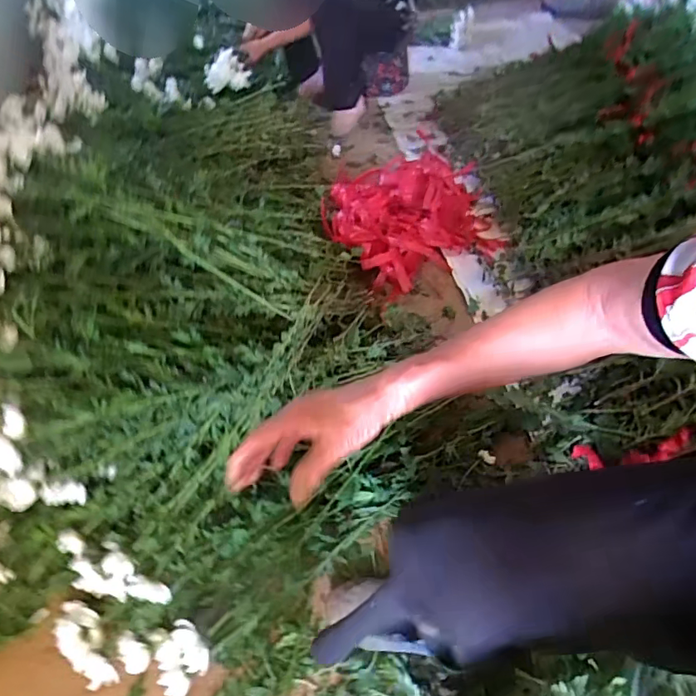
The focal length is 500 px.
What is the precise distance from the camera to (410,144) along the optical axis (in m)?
1.763

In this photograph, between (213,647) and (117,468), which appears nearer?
(213,647)

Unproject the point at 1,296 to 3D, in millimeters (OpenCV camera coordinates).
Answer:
(-531, -79, 766)

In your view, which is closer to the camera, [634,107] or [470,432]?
[470,432]

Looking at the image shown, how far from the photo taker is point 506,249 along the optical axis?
1.269 m

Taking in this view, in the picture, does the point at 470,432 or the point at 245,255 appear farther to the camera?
the point at 245,255

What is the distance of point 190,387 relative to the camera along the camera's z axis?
781 millimetres

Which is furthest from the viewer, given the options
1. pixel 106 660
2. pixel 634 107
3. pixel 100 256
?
pixel 634 107

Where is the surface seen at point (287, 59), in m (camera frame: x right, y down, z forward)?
(-0.227, -1.088, 1.888)

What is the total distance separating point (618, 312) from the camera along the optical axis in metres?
0.410

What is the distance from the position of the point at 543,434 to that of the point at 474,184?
81.2 centimetres

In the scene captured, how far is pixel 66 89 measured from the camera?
1758mm

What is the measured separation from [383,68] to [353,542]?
1895 millimetres

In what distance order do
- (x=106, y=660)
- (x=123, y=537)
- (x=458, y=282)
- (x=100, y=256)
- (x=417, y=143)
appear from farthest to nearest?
1. (x=417, y=143)
2. (x=458, y=282)
3. (x=100, y=256)
4. (x=123, y=537)
5. (x=106, y=660)

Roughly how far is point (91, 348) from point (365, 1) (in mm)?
1607

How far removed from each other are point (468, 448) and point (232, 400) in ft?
1.375

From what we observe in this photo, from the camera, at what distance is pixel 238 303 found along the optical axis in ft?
3.055

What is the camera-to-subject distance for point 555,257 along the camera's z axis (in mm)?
1162

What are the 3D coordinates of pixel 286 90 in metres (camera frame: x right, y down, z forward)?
(-0.237, -0.990, 1.922)

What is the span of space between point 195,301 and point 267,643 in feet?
1.839

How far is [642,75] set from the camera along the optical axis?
143.2 cm

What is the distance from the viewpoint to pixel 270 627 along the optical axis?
73.0 cm

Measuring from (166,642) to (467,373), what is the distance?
1.913 feet
